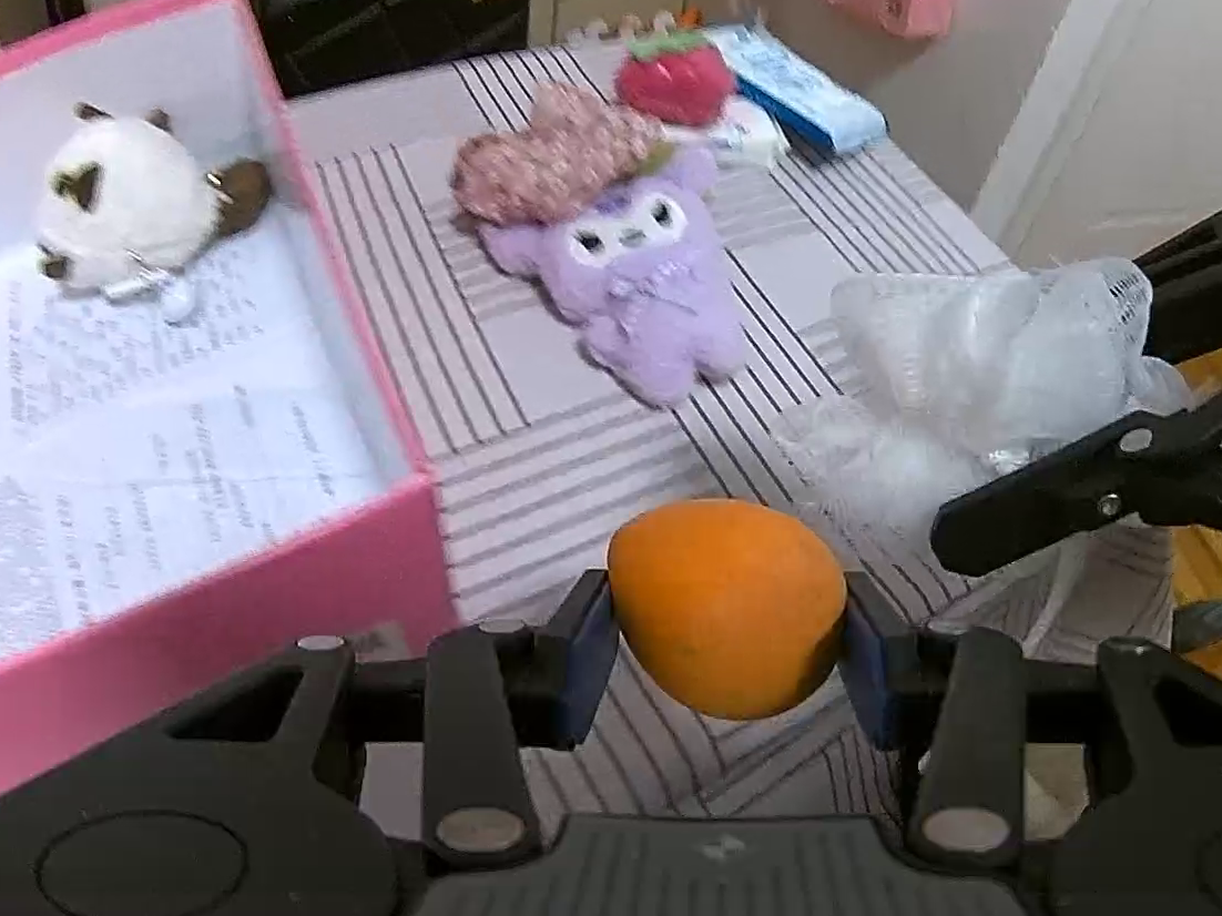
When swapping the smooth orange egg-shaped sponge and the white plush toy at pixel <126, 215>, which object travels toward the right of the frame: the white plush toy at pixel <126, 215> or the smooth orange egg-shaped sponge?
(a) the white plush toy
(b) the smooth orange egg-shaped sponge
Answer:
a
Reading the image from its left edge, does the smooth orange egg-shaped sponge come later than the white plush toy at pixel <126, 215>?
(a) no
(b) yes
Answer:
b
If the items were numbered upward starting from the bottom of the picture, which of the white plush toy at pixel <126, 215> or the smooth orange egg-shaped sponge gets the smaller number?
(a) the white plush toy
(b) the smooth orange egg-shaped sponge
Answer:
b
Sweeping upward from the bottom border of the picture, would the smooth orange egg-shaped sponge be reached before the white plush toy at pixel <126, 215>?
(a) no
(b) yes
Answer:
b
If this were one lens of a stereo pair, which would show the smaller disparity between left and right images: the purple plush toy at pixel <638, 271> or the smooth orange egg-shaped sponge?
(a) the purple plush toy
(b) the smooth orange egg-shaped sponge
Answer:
a
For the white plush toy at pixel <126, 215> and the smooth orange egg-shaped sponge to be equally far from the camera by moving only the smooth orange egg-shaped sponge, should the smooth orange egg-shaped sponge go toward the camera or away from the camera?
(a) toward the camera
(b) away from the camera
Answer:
b
